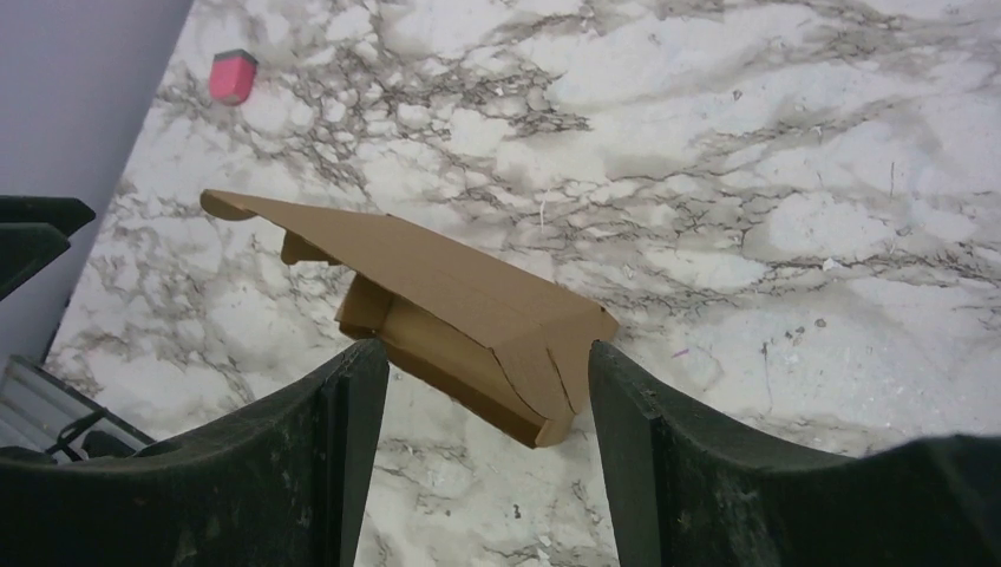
Width across the pink eraser, please. Give it in centimetres. Digits only.
4.9

Report the depth value at the pink eraser. Give it in centimetres. Digits only.
53.3

